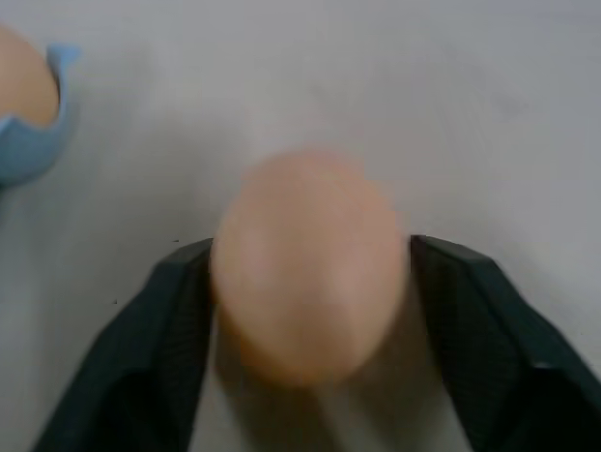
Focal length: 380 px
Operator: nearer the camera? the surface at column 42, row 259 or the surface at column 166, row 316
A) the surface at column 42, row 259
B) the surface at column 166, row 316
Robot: B) the surface at column 166, row 316
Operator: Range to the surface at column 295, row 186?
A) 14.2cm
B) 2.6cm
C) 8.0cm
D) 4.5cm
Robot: C) 8.0cm
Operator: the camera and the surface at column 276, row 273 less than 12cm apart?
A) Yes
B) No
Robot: A) Yes
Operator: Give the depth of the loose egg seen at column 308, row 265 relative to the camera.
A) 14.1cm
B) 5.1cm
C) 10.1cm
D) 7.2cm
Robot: D) 7.2cm
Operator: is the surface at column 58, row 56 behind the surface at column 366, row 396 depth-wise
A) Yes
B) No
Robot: A) Yes
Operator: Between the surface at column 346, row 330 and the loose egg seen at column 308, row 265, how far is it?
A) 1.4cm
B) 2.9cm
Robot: A) 1.4cm
